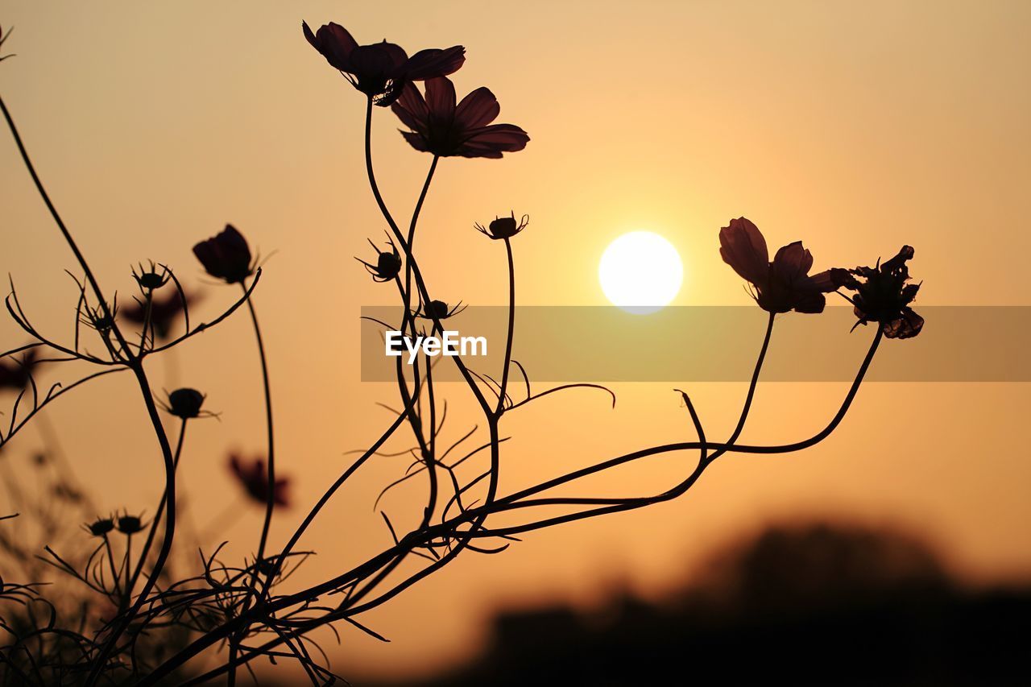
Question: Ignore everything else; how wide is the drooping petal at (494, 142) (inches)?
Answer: Roughly 0.6 inches

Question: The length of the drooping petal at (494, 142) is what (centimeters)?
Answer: Roughly 3.3 centimeters

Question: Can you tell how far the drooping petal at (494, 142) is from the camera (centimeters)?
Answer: Roughly 62.6 centimeters

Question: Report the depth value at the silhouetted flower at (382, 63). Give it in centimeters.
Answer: Roughly 57.7 centimeters

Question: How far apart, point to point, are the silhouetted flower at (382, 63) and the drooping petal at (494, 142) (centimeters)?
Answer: Roughly 7.3 centimeters

